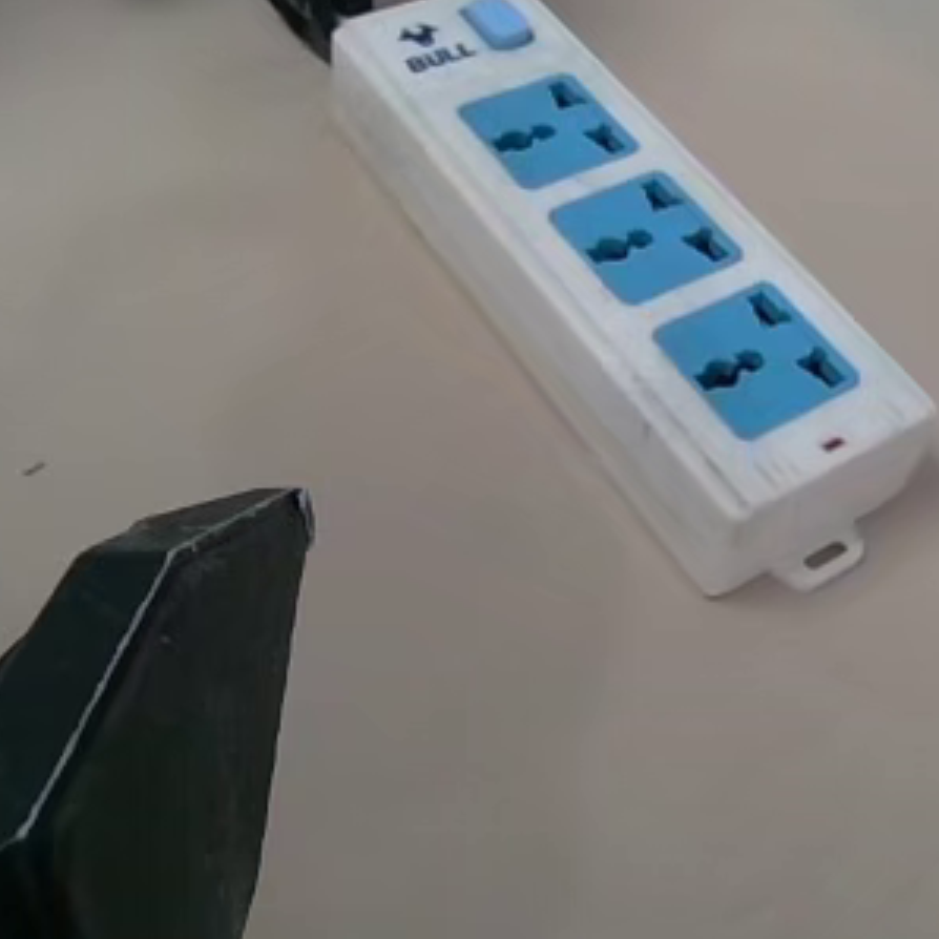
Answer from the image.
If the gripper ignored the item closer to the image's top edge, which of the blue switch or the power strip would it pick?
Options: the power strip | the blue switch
the power strip
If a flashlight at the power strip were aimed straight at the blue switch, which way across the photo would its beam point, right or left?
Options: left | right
left
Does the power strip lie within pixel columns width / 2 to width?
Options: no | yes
yes
